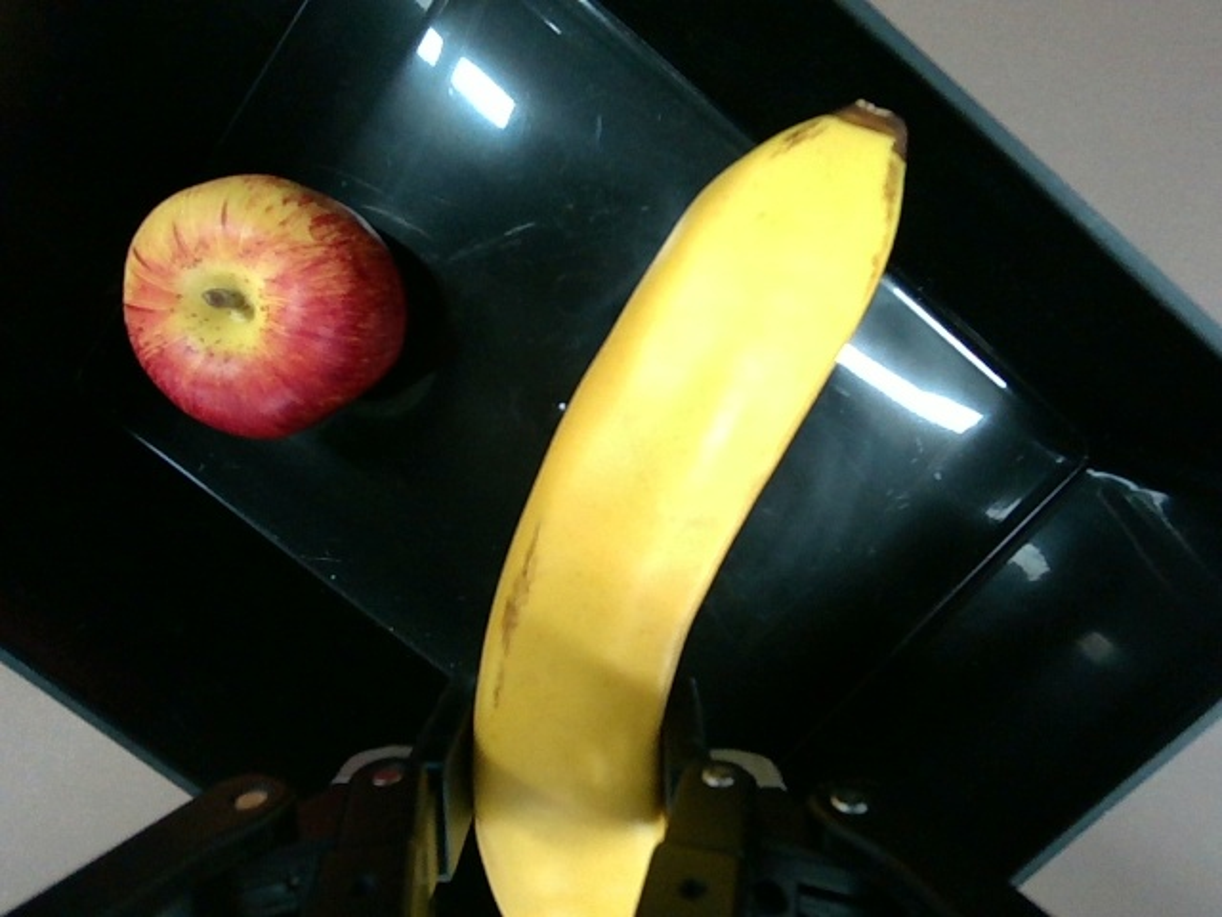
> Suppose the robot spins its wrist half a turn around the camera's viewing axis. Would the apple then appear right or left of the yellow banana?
Right.
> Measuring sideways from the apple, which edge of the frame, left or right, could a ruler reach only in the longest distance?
Right.
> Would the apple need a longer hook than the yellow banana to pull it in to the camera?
Yes.
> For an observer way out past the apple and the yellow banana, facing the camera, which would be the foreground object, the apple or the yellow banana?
The apple.
